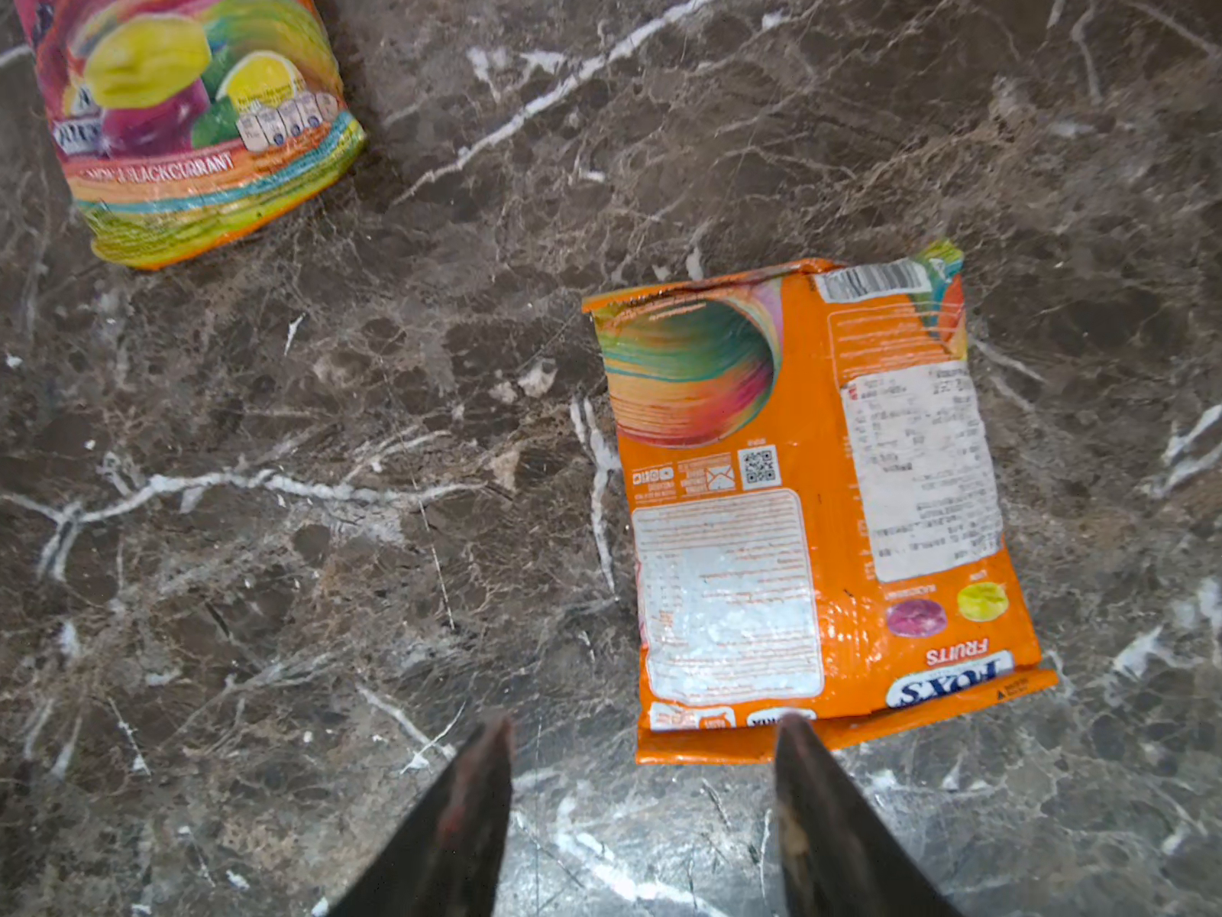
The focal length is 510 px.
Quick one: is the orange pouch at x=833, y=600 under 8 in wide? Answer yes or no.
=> Yes.
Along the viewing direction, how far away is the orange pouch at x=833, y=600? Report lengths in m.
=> ~0.156 m.
